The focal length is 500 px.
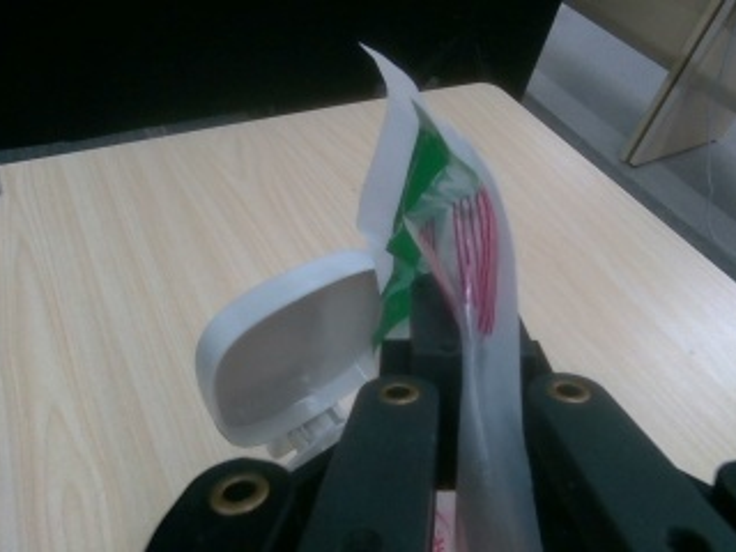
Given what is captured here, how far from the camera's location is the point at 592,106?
6.636 feet

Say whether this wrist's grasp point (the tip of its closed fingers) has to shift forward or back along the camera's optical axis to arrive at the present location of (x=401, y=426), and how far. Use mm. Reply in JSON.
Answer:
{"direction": "back", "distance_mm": 47}

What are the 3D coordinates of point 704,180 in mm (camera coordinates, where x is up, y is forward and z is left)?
(358, 1768, -1260)

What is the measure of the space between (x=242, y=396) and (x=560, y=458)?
0.416ft

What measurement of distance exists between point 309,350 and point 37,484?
20.1 cm

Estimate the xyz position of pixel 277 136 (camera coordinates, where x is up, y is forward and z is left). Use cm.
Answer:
(13.7, 50.0, 8.8)

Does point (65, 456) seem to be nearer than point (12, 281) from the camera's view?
Yes

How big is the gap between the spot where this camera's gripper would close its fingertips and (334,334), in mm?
79

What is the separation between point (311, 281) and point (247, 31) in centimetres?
71.9

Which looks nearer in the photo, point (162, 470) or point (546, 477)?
point (546, 477)

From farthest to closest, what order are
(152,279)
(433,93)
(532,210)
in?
1. (433,93)
2. (532,210)
3. (152,279)

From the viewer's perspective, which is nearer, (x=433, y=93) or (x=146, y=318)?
(x=146, y=318)

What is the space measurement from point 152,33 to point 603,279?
2.141ft

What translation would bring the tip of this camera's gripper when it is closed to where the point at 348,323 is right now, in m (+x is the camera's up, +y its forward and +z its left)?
(-0.010, 0.071, 0.024)

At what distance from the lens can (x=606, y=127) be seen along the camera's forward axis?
6.302 ft

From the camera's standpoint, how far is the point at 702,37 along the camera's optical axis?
1387 mm

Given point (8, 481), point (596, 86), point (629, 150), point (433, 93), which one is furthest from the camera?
point (596, 86)

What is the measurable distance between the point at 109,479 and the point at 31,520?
37 mm

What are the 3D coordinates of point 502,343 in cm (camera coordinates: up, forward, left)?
(-1.1, 8.2, -2.3)

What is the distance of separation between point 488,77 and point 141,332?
1230 millimetres

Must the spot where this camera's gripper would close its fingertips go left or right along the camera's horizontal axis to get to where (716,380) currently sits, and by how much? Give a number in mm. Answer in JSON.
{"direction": "right", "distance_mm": 254}

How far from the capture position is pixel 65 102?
70.0cm

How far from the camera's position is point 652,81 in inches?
87.69

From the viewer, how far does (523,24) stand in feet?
4.022

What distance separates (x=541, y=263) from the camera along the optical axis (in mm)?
431

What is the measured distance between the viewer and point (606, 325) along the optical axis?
0.392 metres

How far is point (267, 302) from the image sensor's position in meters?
0.146
